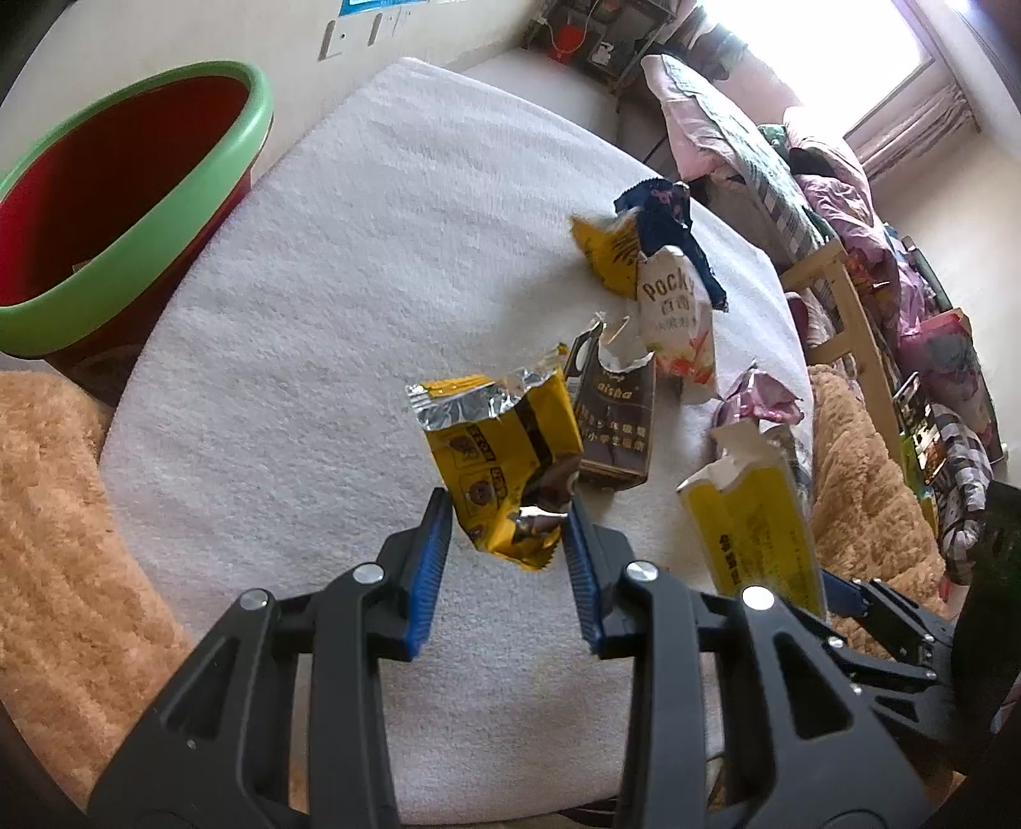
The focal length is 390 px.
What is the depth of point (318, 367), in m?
0.145
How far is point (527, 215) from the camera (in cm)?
23.4
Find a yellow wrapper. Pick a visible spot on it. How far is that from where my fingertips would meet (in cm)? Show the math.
Where the fingertips would meet: at (505, 503), depth ≈ 13.1 cm
Yellow wrapper: at (505, 441), depth ≈ 11.1 cm
Forward = object depth - fingertip depth = 11.1 - 13.1 = -2.0 cm
Right of the fingertips ≈ 0.0 cm
Down from the fingertips ≈ -2.3 cm
Total distance = sqrt(forward^2 + right^2 + down^2) = sqrt((-2.0)^2 + 0.0^2 + (-2.3)^2) = 3.0 cm
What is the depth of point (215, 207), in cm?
12.8
